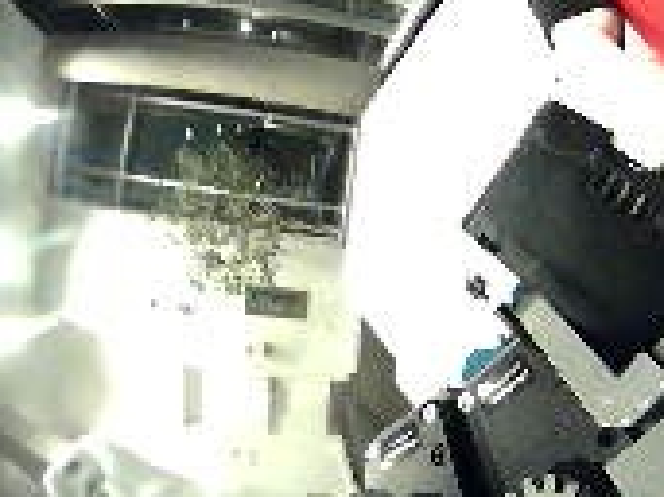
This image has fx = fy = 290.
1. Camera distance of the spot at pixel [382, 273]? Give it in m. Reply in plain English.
I'd say 0.89 metres.
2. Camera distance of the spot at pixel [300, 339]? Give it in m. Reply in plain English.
I'd say 3.61 metres.
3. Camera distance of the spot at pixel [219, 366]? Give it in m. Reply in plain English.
I'd say 3.50 metres.
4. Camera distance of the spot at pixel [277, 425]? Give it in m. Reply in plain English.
I'd say 3.62 metres.
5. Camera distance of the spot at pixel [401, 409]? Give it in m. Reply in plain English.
I'd say 2.14 metres.
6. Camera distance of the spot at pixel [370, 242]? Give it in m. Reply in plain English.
I'd say 1.05 metres.
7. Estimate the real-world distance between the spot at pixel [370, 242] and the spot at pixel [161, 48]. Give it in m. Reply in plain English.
About 2.94 metres, straight-line.
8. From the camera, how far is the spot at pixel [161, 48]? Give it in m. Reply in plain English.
Approximately 2.27 metres.
